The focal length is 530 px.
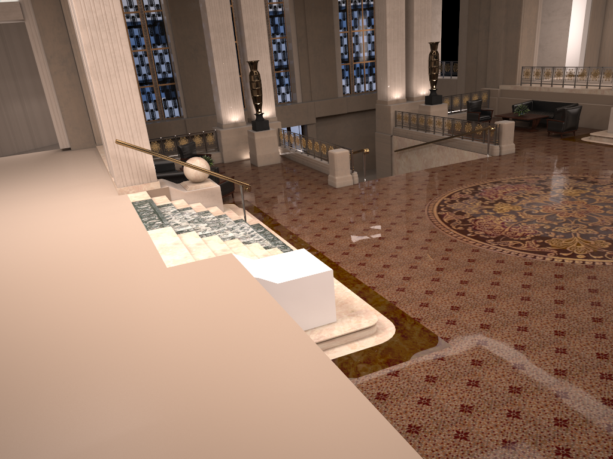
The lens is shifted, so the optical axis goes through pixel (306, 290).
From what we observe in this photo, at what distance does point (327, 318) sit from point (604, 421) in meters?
2.92

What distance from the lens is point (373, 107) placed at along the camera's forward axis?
81.2ft

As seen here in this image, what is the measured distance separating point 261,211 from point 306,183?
7.57 feet

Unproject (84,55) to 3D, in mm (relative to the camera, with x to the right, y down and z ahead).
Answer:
(-3706, -3917, 8790)

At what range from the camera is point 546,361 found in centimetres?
536

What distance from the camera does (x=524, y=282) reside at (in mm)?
7019

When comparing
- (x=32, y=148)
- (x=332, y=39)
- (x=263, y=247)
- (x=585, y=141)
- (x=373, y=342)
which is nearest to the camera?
(x=373, y=342)

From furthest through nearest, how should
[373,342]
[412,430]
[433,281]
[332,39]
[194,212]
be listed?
[332,39] → [194,212] → [433,281] → [373,342] → [412,430]

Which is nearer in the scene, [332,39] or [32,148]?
[32,148]

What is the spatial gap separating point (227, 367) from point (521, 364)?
10.2 feet

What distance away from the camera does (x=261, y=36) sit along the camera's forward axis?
50.8 feet

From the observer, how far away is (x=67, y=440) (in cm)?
338

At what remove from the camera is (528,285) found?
273 inches

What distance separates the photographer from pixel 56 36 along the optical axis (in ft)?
44.2

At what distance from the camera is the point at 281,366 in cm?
395

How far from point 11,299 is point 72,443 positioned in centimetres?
283

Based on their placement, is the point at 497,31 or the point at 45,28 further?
the point at 497,31

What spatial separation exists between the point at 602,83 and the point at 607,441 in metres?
17.8

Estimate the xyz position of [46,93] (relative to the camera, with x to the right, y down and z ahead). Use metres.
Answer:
(-6.84, -5.18, 13.87)

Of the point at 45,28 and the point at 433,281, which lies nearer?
the point at 433,281

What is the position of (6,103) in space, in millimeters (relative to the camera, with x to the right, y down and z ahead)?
(-11220, -6986, 19751)

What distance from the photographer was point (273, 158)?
50.1 feet

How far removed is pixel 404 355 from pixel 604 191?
7191 millimetres
